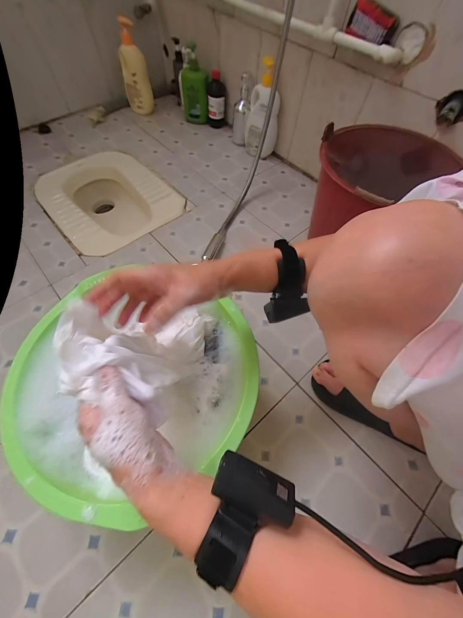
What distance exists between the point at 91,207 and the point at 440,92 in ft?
3.727

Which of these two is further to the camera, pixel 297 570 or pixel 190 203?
pixel 190 203

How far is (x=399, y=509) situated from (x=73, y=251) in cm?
95.2

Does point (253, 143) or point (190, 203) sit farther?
point (253, 143)

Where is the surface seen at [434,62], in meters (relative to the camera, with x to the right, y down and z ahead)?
(0.449, -0.544, 0.552)

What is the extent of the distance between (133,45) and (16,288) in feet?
3.027

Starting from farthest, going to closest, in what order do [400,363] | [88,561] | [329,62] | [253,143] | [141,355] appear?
[253,143] > [329,62] > [88,561] > [141,355] > [400,363]

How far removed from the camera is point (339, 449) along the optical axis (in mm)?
493

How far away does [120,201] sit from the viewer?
105.8 centimetres

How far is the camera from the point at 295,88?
0.801 m

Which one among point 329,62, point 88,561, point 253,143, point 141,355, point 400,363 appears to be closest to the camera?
point 400,363

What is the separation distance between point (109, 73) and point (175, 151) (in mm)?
474

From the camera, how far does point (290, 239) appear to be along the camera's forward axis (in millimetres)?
772

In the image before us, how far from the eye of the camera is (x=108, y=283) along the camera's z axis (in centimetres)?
29.4

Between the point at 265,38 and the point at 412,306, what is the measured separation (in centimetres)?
101.2

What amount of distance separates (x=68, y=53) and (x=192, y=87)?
0.453 meters

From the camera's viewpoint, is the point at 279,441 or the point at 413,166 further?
the point at 413,166

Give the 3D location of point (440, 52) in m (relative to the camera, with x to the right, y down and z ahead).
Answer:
(0.450, -0.554, 0.539)

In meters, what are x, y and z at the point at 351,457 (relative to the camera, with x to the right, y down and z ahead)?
(0.235, 0.289, 0.488)

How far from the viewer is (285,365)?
1.893 ft

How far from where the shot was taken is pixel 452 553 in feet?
1.327

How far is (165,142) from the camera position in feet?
3.175

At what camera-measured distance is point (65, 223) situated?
755 mm
